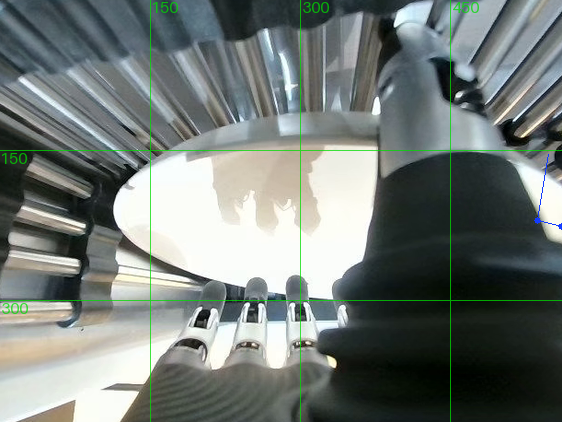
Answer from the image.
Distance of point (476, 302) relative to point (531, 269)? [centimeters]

~0.9 cm

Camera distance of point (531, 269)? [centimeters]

~4.3 cm

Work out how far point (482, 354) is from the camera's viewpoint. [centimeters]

~4.2 cm

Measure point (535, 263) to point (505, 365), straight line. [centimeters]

~1.6 cm

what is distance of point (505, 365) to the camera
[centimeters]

~4.1 cm

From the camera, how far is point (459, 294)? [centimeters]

~4.6 cm

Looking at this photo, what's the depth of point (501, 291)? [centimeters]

~4.4 cm

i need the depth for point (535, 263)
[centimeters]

~4.3 cm

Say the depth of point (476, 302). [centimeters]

~4.5 cm

